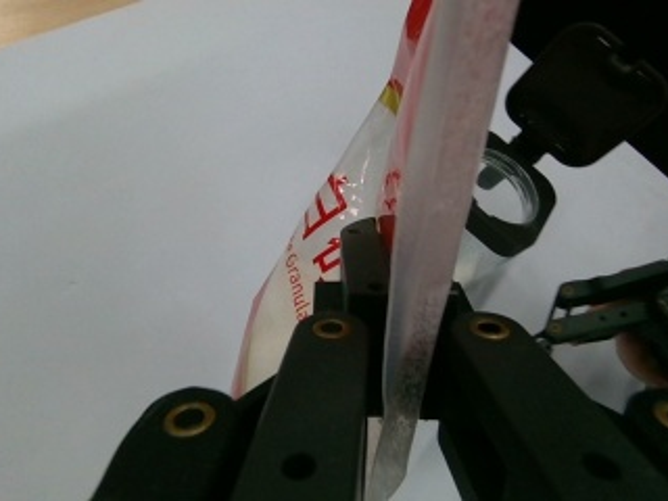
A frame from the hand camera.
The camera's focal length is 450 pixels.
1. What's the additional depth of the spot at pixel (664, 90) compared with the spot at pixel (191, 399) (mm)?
185
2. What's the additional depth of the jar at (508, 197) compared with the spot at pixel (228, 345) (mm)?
45
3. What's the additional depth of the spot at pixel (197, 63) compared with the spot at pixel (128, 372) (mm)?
111
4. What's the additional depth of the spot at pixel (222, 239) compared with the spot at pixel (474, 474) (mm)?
222
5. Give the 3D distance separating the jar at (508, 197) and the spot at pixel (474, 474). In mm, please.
268
